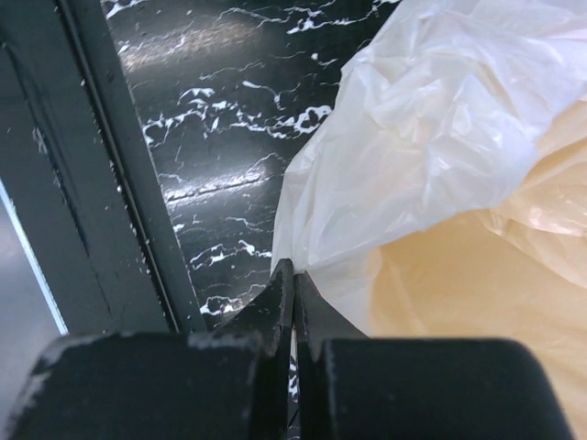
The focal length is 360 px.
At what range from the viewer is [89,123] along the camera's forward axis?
37.8 centimetres

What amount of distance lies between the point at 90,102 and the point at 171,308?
0.250m

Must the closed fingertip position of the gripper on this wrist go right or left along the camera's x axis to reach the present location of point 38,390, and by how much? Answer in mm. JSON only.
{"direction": "left", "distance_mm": 21}

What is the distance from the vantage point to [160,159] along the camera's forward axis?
0.392m

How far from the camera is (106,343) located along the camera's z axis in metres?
0.034

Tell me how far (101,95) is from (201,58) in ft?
0.375

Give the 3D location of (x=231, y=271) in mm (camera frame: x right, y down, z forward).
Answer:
(-78, 57, 426)

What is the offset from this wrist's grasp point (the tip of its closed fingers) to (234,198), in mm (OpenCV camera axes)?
(-69, -48, 256)

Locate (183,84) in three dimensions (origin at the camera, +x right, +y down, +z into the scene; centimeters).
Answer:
(-11.9, -14.6, 37.4)

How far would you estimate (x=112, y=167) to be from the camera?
0.391 metres

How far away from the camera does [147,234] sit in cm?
41.6

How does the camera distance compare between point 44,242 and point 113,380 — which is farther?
point 44,242

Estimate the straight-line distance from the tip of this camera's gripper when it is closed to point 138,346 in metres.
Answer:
0.117

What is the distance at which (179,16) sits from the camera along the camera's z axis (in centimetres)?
35.8

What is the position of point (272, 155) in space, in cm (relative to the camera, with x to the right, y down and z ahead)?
(-2.7, -7.5, 39.6)

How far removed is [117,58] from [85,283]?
0.835ft

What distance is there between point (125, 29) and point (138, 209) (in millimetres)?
187

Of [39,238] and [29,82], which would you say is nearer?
[29,82]

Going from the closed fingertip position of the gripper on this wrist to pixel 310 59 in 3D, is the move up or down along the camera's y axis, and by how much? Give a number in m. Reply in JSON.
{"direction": "up", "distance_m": 0.191}

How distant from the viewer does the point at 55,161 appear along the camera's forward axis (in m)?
0.385

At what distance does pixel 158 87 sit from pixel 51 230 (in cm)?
20.1

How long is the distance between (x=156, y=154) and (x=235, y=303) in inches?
7.69

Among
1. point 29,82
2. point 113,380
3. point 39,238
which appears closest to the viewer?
point 113,380

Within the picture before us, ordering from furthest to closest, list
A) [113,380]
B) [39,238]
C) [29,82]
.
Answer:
[39,238], [29,82], [113,380]

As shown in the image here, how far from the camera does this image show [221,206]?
407mm

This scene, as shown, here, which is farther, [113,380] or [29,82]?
[29,82]

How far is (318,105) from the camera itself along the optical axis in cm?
38.5
